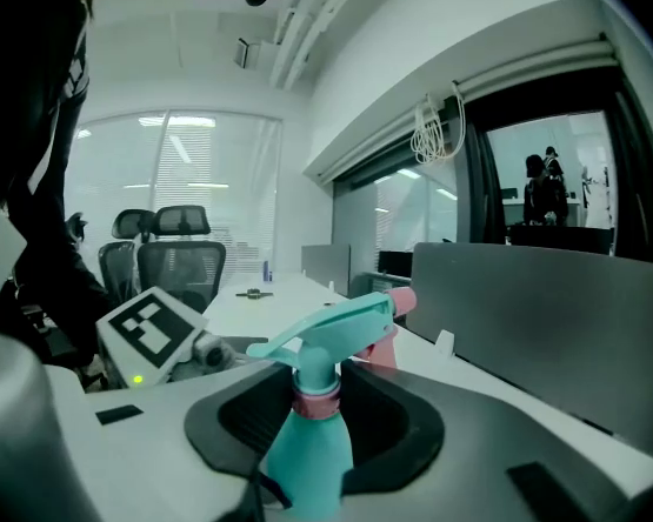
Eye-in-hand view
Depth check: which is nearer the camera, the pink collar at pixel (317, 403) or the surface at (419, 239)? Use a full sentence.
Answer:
Between the pink collar at pixel (317, 403) and the surface at (419, 239), the one closer to the camera is the pink collar at pixel (317, 403).
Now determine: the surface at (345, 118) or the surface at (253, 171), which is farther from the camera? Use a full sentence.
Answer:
Between the surface at (345, 118) and the surface at (253, 171), the more distant from the lens is the surface at (253, 171).
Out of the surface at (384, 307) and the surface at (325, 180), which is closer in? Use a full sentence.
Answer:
Between the surface at (325, 180) and the surface at (384, 307), the nearer to the camera turns out to be the surface at (384, 307).
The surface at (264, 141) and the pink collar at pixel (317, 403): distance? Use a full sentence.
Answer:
The 3D distance between the surface at (264, 141) and the pink collar at pixel (317, 403) comes to 2017mm.
